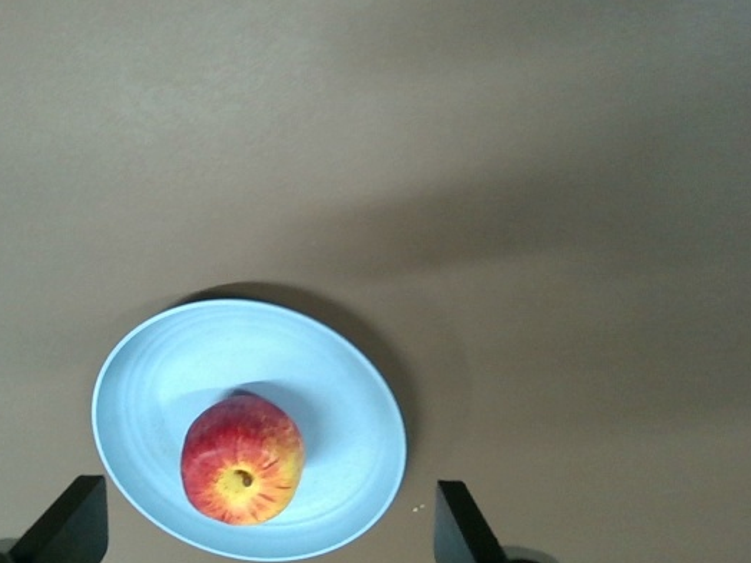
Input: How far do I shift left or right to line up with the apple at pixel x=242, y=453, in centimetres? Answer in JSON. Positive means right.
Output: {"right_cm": -2.5}
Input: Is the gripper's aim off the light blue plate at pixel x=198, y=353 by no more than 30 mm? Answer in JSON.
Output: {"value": false}
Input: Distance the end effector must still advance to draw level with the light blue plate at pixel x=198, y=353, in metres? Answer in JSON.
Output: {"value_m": 0.187}
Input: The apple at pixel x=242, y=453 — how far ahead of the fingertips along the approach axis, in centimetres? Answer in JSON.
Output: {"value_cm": 13.5}
